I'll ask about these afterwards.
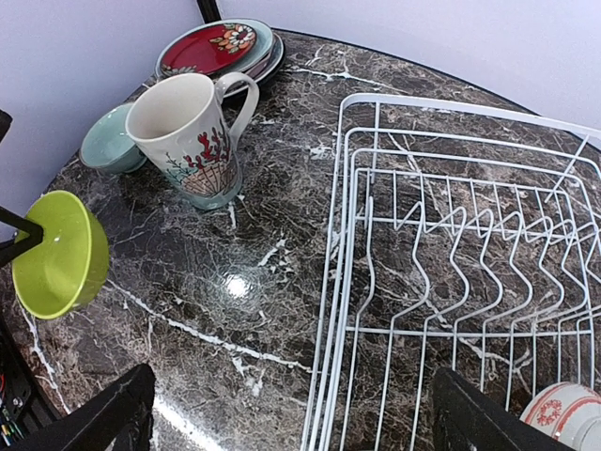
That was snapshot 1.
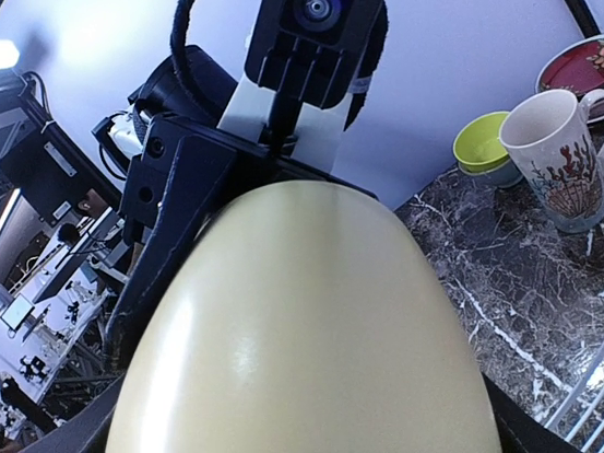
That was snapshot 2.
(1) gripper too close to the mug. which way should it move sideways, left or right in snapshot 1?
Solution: right
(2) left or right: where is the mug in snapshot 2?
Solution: right
